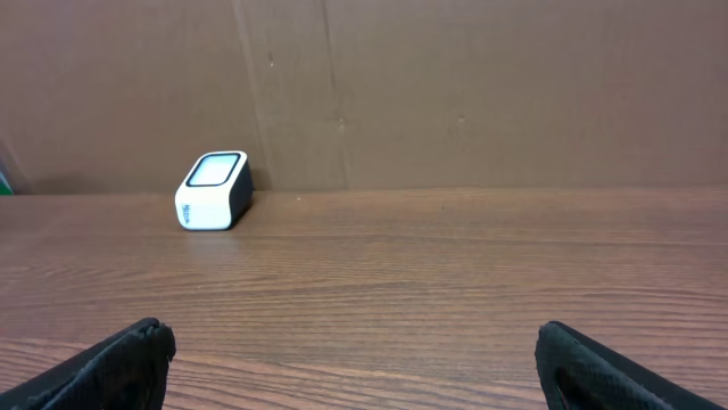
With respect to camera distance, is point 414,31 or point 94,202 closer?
point 414,31

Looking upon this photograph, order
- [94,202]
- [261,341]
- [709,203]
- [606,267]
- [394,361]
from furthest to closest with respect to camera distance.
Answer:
[94,202]
[709,203]
[606,267]
[261,341]
[394,361]

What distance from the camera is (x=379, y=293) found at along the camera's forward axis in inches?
15.55

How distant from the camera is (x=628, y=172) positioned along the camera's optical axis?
1.827ft

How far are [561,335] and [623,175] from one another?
59.9 centimetres

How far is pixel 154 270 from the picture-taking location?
1.571ft

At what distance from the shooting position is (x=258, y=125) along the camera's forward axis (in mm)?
644

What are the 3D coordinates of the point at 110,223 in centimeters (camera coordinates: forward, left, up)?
(62.8, 42.9, -3.5)

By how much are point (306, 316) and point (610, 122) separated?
1.653 feet

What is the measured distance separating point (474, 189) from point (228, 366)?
44.5cm

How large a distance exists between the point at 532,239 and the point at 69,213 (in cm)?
80.0

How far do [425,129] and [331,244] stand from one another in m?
0.243

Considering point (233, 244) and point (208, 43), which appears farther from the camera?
point (208, 43)

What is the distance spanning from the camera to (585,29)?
49.0 centimetres

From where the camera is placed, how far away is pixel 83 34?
641mm

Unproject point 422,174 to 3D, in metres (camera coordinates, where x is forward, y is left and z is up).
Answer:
(0.623, -0.104, 0.048)

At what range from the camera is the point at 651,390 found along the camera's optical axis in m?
0.061

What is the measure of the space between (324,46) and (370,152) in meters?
0.180

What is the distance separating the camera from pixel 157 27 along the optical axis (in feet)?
1.988

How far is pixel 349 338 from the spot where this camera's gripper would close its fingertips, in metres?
0.262

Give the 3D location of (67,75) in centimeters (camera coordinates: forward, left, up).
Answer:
(68.6, 55.0, 24.0)

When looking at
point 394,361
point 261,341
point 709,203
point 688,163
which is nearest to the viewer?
point 394,361

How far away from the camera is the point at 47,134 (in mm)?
758

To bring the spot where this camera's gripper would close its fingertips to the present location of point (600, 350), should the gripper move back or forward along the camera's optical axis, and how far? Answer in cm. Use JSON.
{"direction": "back", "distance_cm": 2.0}

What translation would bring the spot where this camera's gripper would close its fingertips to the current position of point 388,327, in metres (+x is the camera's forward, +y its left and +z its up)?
(0.254, -0.026, -0.082)

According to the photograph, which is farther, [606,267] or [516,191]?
[516,191]

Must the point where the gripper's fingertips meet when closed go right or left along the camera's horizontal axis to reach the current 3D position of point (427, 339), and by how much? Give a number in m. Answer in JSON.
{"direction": "right", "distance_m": 0.060}
